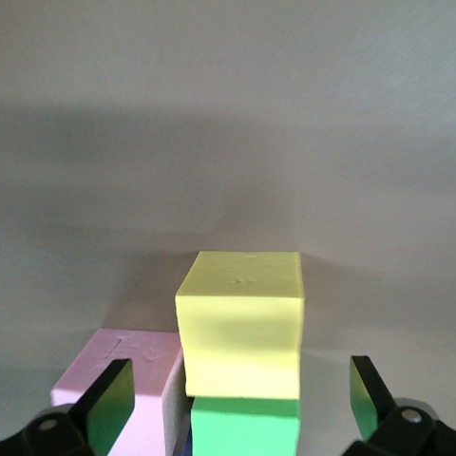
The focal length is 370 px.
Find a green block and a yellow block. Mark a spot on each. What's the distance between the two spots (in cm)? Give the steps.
Green block: pixel (245, 422), depth ≈ 18.7 cm
Yellow block: pixel (241, 322), depth ≈ 17.1 cm
Difference across the image ≈ 5.6 cm
Depth difference = 18.7 − 17.1 = 1.6 cm
Straight-line distance = √(difference across the image² + depth difference²) = √(5.6² + 1.6²) = 5.8 cm
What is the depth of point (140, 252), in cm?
23.4
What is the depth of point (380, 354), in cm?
25.1
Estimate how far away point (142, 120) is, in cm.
20.8
